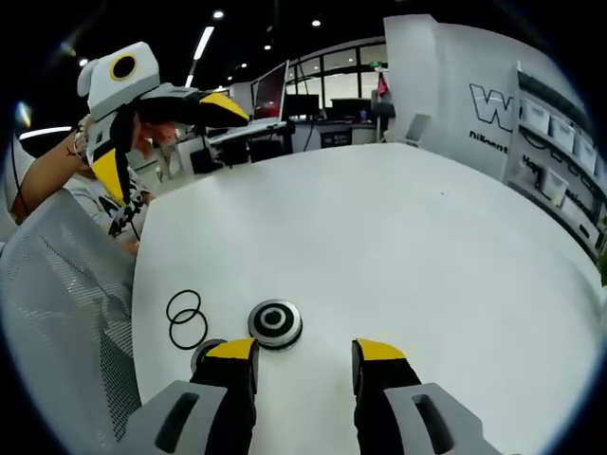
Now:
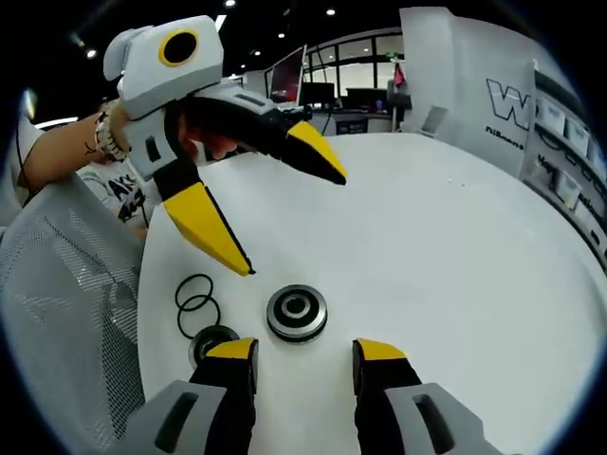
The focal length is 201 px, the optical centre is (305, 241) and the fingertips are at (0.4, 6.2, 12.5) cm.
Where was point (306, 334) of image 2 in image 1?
[283, 342]
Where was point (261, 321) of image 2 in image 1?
[244, 332]
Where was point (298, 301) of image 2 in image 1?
[275, 314]
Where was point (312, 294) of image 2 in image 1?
[288, 307]
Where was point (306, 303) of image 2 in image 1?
[282, 316]
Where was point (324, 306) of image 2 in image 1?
[299, 318]
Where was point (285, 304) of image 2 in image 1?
[264, 317]
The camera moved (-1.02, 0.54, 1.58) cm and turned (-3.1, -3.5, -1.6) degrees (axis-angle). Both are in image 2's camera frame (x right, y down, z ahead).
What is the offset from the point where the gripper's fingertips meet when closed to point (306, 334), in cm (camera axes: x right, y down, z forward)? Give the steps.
Same point in image 1: (283, 342)
Lens distortion: too large to triangulate
Depth by eye ≈ 11.9 cm
Right of the camera ≈ 0.0 cm
Down from the camera ≈ 5.9 cm
Offset = (right, down, depth) - fingertips = (0.0, 5.9, 11.9) - (0.4, 6.2, 12.5) = (-0.4, -0.3, -0.6) cm
Between the fingers? yes
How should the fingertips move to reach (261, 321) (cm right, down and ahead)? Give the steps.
Same point in image 1: (244, 332)
Lens distortion: too large to triangulate
Depth by eye ≈ 14.4 cm
Right of the camera ≈ -3.4 cm
Down from the camera ≈ 6.2 cm
Offset = (right, down, depth) - fingertips = (-3.4, 6.2, 14.4) - (0.4, 6.2, 12.5) = (-3.8, 0.0, 1.9) cm
Between the fingers? no
